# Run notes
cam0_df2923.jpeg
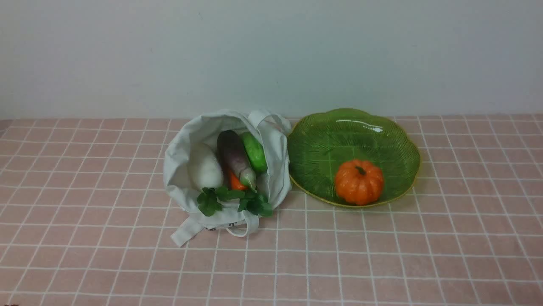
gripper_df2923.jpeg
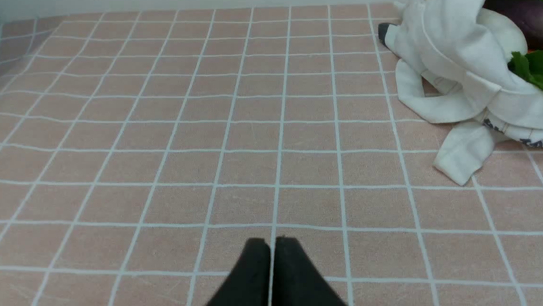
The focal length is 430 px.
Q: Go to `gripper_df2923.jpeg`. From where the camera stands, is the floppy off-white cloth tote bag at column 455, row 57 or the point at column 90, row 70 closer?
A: The floppy off-white cloth tote bag at column 455, row 57.
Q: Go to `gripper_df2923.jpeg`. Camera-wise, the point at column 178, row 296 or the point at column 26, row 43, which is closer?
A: The point at column 178, row 296.
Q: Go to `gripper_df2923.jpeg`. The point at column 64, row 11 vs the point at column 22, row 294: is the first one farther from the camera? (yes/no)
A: Yes.
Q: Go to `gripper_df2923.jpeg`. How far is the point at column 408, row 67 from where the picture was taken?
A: Roughly 403 mm.
